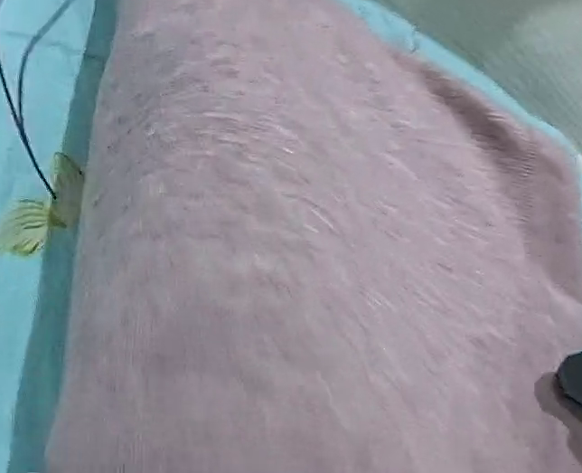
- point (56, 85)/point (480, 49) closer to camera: Point (56, 85).
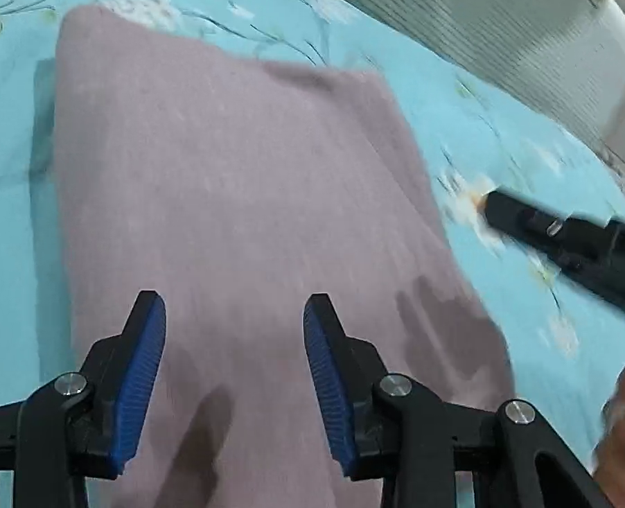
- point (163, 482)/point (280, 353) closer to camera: Point (163, 482).
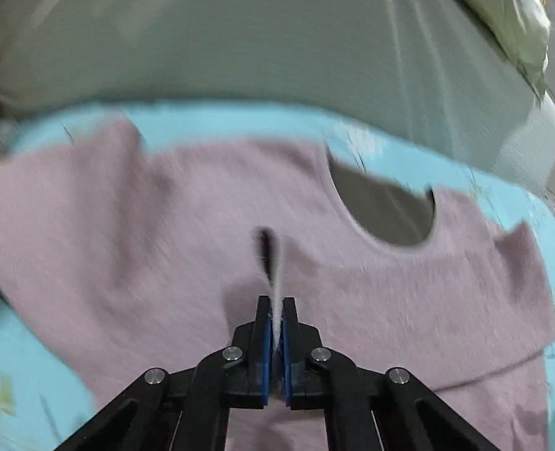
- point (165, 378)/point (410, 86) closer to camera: Point (165, 378).
